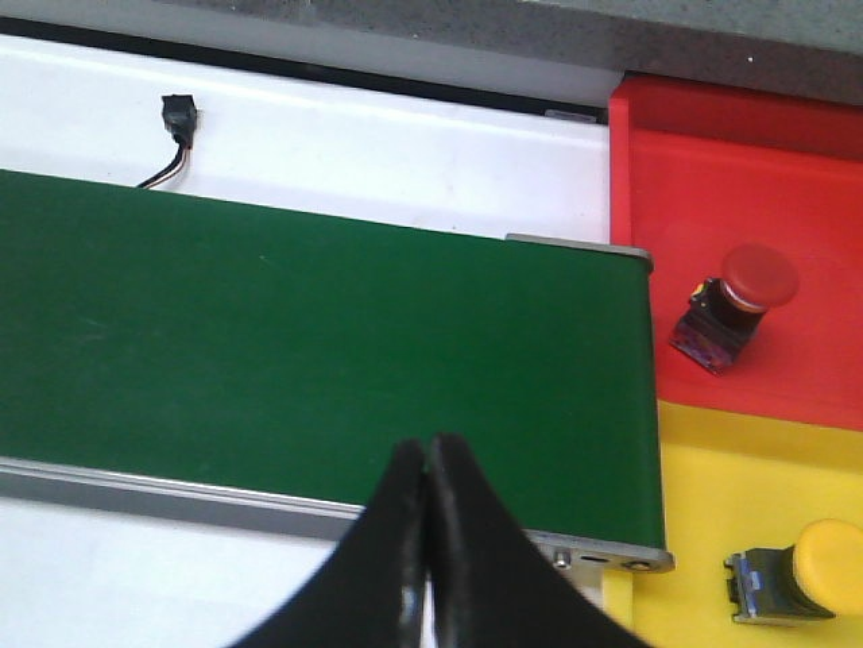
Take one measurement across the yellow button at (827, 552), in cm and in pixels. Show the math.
Actual size ≈ 3.4 cm
Opposite edges: (827, 520), (827, 609)
Size in pixels = 609 − 520 = 89 px
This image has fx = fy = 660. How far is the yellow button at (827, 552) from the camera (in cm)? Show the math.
Depth = focal length × actual size / size in pixels = 660 × 3.4 / 89 = 25.2 cm
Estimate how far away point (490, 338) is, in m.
0.317
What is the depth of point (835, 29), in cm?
42.6
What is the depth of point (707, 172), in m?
0.479
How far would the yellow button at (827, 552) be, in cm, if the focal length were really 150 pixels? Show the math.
Depth = focal length × actual size / size in pixels = 150 × 3.4 / 89 = 5.7 cm
